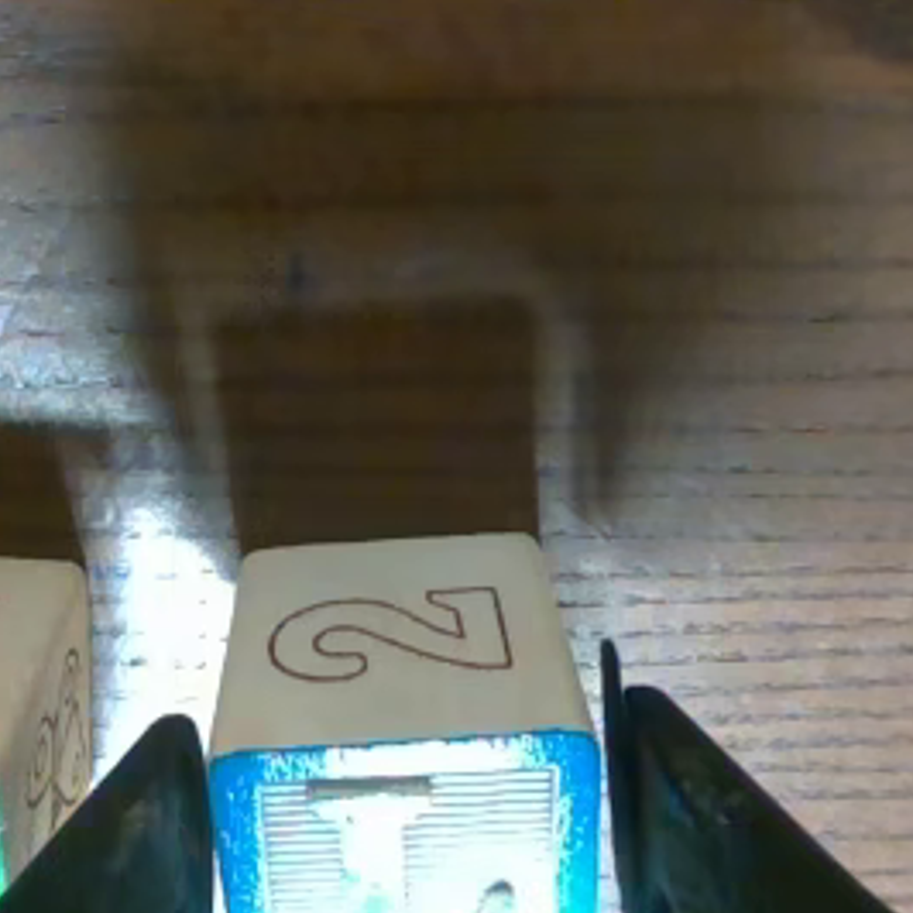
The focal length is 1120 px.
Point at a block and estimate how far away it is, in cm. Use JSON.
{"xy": [406, 749], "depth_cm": 8.3}
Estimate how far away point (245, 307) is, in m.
0.101
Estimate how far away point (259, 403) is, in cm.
10.4
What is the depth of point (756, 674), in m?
0.117
